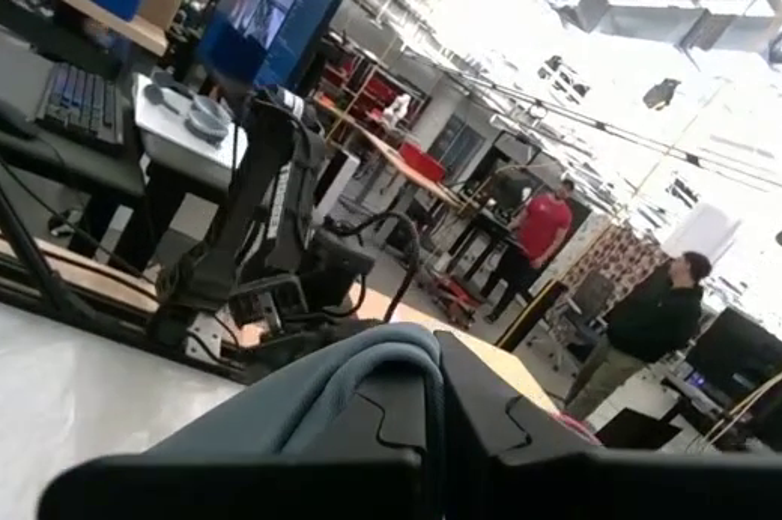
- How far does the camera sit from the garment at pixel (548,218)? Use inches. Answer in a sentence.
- Along the camera's viewing axis, the garment at pixel (548,218) is 172.5 in out.
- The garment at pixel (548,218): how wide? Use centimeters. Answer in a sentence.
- The garment at pixel (548,218) measures 36.5 cm across.
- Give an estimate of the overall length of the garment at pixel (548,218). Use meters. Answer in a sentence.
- The object referred to as the garment at pixel (548,218) is roughly 0.522 m long.
